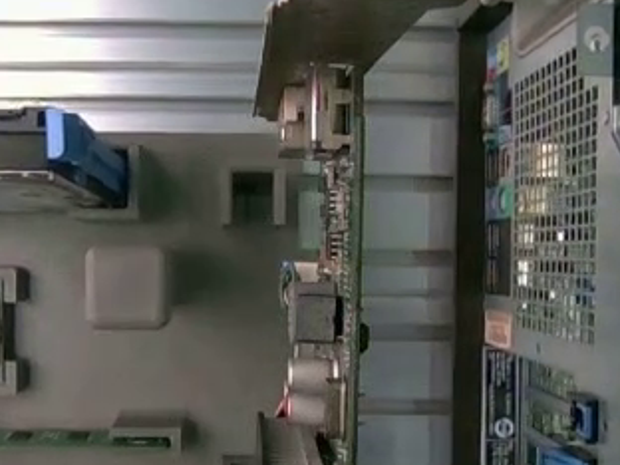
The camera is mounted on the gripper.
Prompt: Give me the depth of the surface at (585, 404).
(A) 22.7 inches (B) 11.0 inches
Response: (B) 11.0 inches

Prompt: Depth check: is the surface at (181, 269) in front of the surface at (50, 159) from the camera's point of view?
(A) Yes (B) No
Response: (B) No

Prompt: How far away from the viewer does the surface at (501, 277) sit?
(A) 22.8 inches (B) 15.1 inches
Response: (B) 15.1 inches

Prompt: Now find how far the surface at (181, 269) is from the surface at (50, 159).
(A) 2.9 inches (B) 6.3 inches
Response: (B) 6.3 inches

